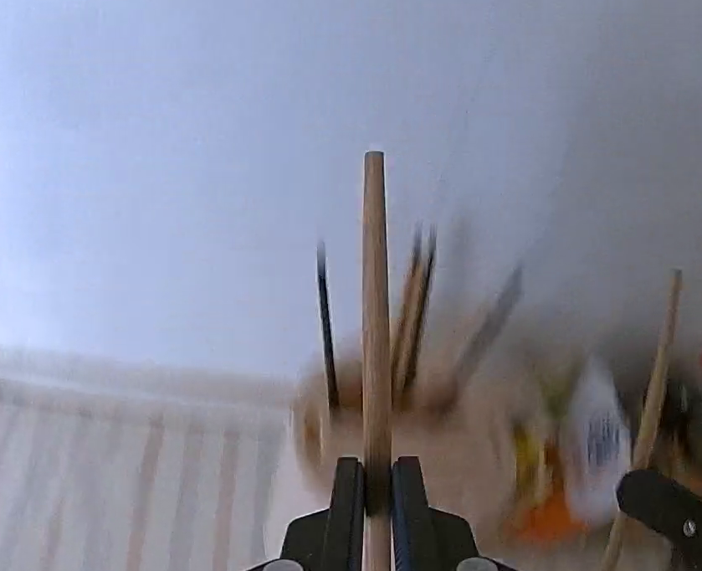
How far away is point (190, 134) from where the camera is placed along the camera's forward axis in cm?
28.8

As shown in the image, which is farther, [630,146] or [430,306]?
[430,306]

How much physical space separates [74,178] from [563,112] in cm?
30.9

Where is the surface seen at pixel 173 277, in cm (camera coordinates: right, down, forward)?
(-13.2, -0.8, 36.6)

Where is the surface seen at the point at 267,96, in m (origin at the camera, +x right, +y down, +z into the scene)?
(-0.048, -0.106, 0.273)

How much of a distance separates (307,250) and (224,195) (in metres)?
0.069

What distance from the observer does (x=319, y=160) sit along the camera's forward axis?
302 mm

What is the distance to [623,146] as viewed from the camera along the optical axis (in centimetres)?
27.7

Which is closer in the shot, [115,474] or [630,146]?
[630,146]

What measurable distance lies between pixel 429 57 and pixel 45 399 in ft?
1.535

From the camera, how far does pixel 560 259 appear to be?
13.45 inches

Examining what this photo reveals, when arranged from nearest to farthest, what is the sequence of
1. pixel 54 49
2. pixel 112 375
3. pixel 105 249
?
1. pixel 54 49
2. pixel 105 249
3. pixel 112 375

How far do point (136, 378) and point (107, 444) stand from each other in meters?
0.077

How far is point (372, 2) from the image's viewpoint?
0.232 m

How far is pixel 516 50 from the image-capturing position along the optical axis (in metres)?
0.244

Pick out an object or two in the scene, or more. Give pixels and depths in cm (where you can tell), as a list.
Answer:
- striped cloth [101,522]: 39.2 cm
- pale round utensil holder [437,429]
- wooden chopstick [373,304]
- white wall [369,18]: 23.8 cm

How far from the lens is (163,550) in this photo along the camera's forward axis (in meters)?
0.392

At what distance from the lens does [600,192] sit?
0.302 meters
